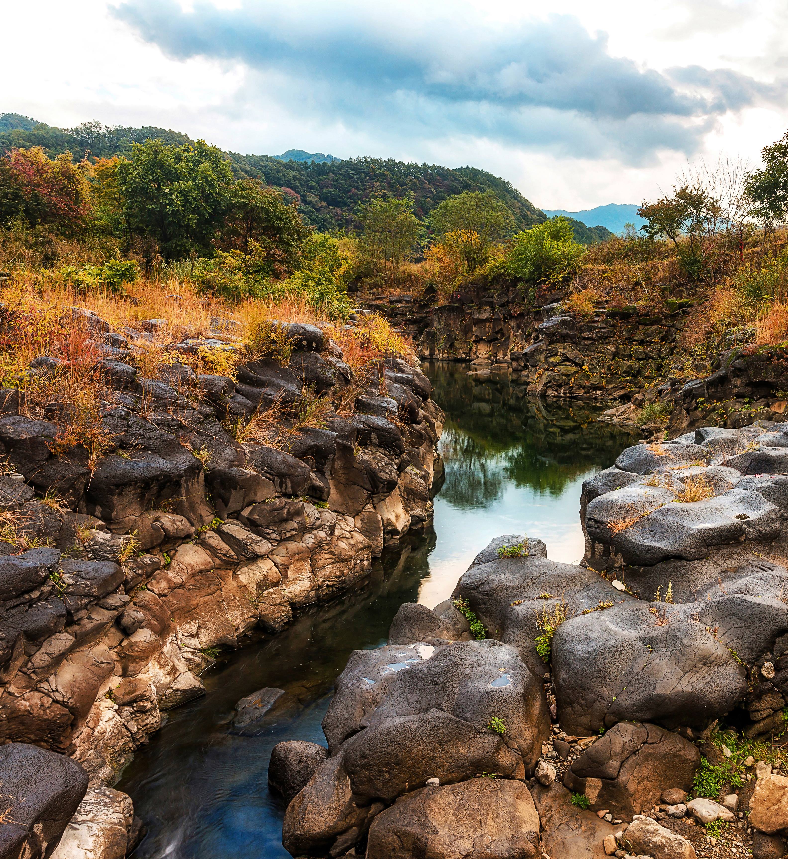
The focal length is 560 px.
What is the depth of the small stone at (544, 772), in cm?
505.1
